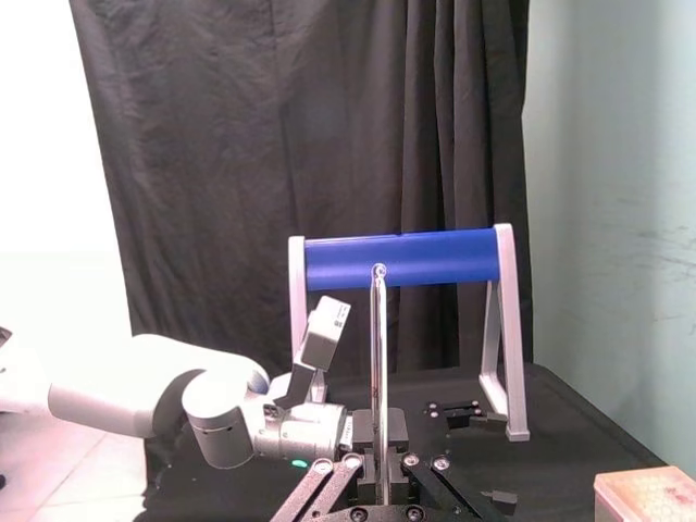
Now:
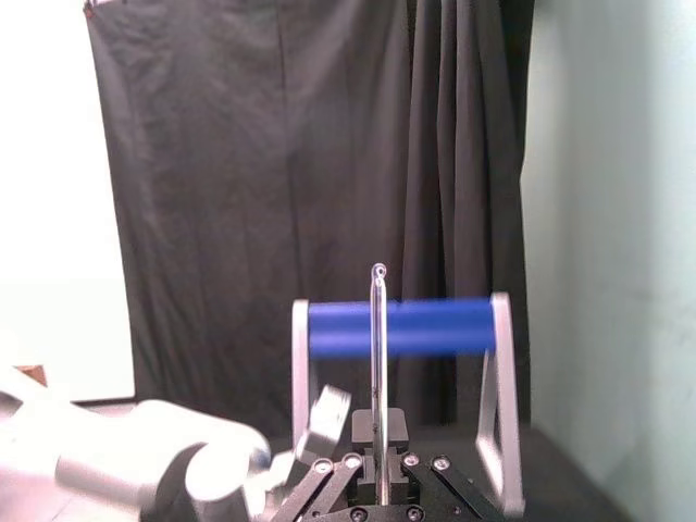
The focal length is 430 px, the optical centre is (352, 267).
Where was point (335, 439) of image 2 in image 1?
[335, 342]
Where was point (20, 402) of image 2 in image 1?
[9, 334]
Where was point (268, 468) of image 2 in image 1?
[265, 393]
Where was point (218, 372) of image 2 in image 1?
[218, 332]
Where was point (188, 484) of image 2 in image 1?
[185, 405]
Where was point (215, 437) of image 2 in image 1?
[213, 365]
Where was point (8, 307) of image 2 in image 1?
[3, 276]
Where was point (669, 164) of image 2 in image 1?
[679, 90]
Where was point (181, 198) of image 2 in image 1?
[171, 156]
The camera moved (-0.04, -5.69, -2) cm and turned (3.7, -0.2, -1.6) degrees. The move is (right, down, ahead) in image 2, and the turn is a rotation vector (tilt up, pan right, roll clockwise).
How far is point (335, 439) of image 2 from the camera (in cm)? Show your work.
Match in image 1: (335, 342)
Lens distortion: small
Corrected for the turn = (335, 342) rotated by (-3.7, 0.2, 1.6) degrees = (334, 370)
Parallax in y = 370 - 439 = -69 px
Pixels from centre = 370 - 267 = 103 px
Depth = (focal length * move down - pixels from centre * move ahead) / parallax = (430 * (-5.69) - 103 * (-2)) / (-69) = (-2446.7 - (-206)) / (-69) = -2240.7 / (-69) = 32.5 cm
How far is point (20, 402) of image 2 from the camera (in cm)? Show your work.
Match in image 1: (9, 334)
Lens distortion: small
Corrected for the turn = (9, 334) rotated by (-3.7, 0.2, 1.6) degrees = (5, 353)
Parallax in y = 353 - 402 = -49 px
Pixels from centre = 353 - 267 = 86 px
Depth = (focal length * move down - pixels from centre * move ahead) / parallax = (430 * (-5.69) - 86 * (-2)) / (-49) = (-2446.7 - (-172)) / (-49) = -2274.7 / (-49) = 46.4 cm
